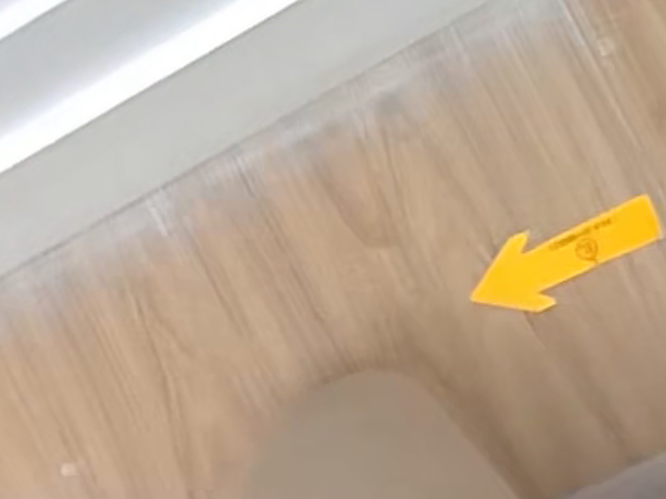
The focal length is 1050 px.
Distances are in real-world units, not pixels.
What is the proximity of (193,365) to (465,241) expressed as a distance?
201 mm

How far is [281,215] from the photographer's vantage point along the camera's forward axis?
2.280 ft

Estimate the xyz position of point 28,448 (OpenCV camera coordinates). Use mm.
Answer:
(-206, 136, 742)

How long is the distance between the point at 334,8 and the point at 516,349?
9.38 inches

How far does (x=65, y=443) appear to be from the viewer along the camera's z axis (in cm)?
73.8

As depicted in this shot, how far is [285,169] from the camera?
693 millimetres

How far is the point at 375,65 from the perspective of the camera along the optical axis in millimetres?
654

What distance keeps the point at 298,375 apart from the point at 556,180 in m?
0.212

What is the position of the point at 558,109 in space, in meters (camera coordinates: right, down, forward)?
(0.141, -0.088, 0.645)

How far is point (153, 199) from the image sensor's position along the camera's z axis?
2.340 ft

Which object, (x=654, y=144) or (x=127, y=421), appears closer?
(x=654, y=144)

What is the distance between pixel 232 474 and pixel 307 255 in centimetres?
15.4

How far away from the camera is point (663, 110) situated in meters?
0.625

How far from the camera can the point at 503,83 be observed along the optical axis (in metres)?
0.653

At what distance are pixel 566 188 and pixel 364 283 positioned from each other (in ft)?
0.471

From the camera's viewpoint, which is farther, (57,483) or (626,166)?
(57,483)

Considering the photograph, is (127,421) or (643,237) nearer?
(643,237)

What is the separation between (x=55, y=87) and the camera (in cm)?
60.3

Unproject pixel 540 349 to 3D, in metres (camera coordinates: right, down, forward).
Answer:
(0.130, 0.063, 0.648)

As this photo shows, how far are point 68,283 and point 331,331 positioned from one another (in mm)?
183

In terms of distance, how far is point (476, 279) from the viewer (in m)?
0.659
